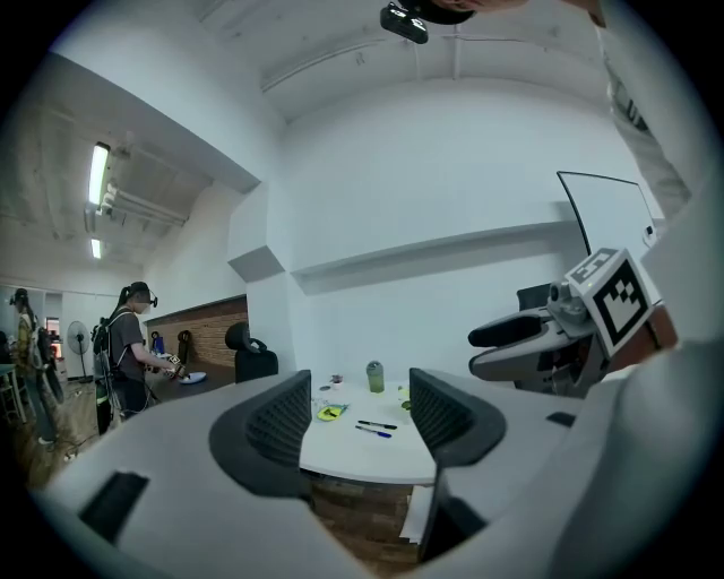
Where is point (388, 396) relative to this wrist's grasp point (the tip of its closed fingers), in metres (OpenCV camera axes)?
(0.119, 0.465, 0.618)

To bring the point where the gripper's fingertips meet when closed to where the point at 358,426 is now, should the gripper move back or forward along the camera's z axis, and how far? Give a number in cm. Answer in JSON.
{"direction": "forward", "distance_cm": 41.2}

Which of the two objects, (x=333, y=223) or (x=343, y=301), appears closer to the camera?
(x=333, y=223)

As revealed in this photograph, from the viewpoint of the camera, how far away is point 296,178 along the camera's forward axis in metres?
1.112

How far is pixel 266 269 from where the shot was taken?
102.8 cm

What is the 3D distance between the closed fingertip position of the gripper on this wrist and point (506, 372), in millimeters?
127

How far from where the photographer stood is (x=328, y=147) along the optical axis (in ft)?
3.487

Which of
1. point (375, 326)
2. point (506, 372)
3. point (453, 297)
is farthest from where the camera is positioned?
point (375, 326)

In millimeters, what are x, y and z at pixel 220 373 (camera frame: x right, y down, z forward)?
(-1322, 804, 1219)

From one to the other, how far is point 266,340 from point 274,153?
1477 millimetres

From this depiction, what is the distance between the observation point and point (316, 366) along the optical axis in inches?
43.99

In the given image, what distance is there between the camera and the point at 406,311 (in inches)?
38.52

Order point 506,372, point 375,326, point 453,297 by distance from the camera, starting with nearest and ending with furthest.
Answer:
1. point 506,372
2. point 453,297
3. point 375,326

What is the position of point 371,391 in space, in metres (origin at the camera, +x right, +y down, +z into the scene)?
(0.050, 0.536, 0.797)

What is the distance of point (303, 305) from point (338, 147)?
1.181 m

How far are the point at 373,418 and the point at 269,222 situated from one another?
3.782 ft

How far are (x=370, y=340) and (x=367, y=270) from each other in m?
0.439

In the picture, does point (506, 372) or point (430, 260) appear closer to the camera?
point (506, 372)

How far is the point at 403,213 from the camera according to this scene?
86.8 cm

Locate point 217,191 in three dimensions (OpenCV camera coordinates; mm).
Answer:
(-1789, -1197, 1576)

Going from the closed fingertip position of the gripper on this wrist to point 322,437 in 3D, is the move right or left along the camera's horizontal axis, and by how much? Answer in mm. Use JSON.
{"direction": "left", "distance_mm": 143}

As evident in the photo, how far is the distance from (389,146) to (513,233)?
0.957 m

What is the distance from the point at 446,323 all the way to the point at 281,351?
1.021m

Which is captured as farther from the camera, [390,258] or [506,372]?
[390,258]

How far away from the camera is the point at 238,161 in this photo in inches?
30.41

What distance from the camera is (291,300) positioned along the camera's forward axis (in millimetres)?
1027

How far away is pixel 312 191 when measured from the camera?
1.053 metres
